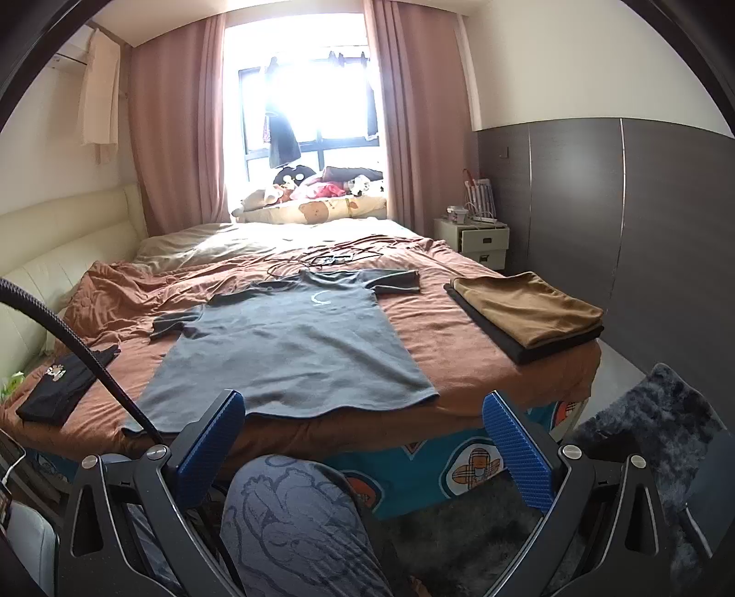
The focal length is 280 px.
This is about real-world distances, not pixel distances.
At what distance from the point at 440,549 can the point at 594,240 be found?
157.2 cm

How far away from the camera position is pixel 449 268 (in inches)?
39.15

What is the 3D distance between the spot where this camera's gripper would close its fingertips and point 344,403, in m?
0.300

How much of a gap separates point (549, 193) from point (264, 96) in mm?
2221

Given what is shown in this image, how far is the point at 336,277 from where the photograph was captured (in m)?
0.975

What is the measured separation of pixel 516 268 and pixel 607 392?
1.215 metres

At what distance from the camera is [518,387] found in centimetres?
46.3

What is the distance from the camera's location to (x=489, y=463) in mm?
502

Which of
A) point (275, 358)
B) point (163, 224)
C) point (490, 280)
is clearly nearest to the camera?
point (275, 358)

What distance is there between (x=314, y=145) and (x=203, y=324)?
250.8 cm

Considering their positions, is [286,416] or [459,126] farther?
[459,126]

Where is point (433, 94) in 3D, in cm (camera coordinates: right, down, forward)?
(52.9, -165.7, 168.2)

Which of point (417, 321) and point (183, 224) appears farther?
point (183, 224)

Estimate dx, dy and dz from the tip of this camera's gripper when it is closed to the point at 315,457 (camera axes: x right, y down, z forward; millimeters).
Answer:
(-78, 192, 290)

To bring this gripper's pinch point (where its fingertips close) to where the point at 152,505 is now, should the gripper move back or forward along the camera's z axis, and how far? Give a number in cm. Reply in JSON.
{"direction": "back", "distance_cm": 8.4}

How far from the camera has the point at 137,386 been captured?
498mm

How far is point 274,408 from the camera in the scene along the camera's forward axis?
0.412m

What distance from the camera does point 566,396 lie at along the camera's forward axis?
51.4 cm

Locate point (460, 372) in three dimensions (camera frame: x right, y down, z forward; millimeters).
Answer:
(170, 103, 486)

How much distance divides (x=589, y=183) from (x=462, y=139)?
113.0 centimetres

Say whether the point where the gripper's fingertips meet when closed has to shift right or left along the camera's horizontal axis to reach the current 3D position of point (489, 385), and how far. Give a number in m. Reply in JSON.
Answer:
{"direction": "right", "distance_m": 0.214}

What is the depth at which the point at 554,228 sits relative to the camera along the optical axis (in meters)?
1.437

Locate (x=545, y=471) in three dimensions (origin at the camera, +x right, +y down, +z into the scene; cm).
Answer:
(5.5, 4.8, 6.6)

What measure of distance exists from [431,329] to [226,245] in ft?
4.044

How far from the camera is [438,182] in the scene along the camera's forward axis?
198.4cm

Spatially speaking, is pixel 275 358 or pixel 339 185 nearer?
pixel 275 358

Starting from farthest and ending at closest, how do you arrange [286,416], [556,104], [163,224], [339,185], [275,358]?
1. [339,185]
2. [163,224]
3. [556,104]
4. [275,358]
5. [286,416]
